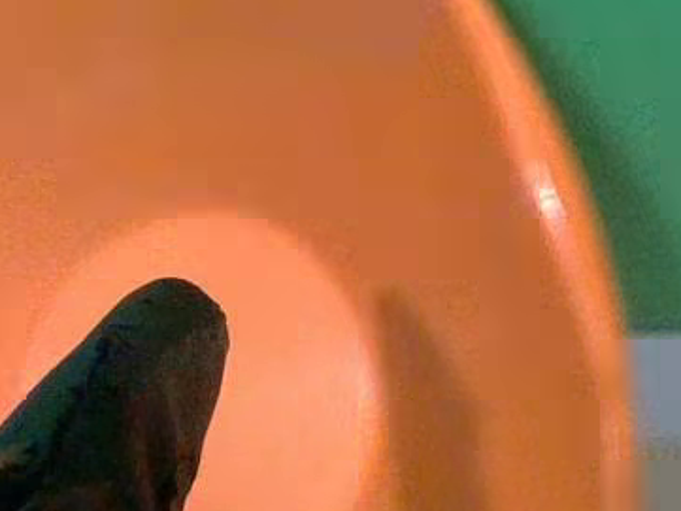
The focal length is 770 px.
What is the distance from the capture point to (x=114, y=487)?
0.071 meters

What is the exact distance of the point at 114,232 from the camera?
0.195m

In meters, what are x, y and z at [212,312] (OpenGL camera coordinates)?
(-0.016, -0.007, -0.099)

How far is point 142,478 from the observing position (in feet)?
0.249

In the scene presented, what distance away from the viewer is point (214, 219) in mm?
183

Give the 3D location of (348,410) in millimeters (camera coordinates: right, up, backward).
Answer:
(2, -36, -177)

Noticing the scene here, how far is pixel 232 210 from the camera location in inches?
7.09

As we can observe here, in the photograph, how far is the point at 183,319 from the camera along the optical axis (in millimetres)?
92

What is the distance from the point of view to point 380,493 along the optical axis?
0.555ft

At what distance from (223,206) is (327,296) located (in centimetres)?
3.2

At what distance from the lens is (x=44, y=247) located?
20.2 cm

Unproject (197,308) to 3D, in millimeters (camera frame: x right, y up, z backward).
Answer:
(-17, -7, -96)

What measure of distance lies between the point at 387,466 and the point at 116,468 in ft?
0.347

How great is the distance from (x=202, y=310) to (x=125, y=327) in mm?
14

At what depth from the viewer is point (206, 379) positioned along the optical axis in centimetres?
9.6
